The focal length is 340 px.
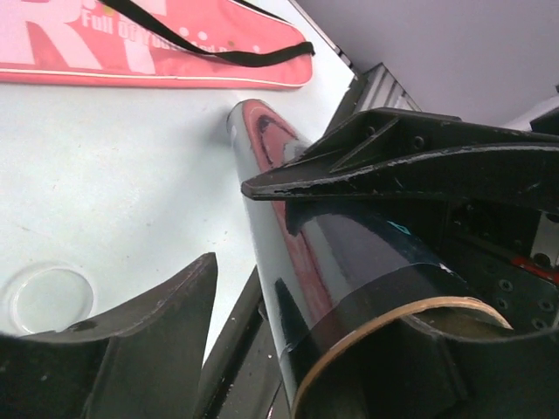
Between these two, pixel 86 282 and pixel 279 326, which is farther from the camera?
pixel 86 282

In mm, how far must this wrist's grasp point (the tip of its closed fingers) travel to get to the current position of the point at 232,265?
279

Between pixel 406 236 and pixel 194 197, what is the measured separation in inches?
12.64

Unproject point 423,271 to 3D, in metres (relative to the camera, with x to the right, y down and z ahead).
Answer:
(0.040, 0.017, 0.097)

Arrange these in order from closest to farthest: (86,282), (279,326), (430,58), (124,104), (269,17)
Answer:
(279,326) → (86,282) → (124,104) → (269,17) → (430,58)

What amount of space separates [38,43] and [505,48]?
25.23 inches

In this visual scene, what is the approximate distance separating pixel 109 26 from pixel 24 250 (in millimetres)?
250

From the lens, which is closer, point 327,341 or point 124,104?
point 327,341

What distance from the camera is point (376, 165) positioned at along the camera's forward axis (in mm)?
133

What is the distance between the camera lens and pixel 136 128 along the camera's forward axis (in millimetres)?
380

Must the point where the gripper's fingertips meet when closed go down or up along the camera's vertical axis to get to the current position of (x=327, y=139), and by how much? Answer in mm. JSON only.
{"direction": "up", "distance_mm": 54}

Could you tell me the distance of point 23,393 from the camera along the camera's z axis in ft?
0.14

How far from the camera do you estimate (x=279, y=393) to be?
417 mm

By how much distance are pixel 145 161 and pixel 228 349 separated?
235mm

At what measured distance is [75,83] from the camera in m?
0.35

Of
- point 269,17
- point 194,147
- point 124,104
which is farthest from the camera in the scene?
point 269,17

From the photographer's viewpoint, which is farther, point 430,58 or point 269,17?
point 430,58

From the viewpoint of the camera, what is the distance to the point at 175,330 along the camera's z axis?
9.0 cm

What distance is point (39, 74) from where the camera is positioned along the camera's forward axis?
327mm

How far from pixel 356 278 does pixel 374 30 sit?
2.084 feet

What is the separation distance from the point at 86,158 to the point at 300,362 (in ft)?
1.13

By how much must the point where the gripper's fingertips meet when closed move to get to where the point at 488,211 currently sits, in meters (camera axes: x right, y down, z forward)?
(0.093, -0.018, 0.000)

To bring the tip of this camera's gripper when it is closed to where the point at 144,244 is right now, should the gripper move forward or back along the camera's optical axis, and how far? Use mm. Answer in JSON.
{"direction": "forward", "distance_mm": 215}

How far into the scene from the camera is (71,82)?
0.34 meters

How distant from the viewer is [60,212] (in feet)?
1.07

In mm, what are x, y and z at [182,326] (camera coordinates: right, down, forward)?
(-28, 32, 95)

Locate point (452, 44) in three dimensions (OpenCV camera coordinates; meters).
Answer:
(0.289, -0.286, 0.574)
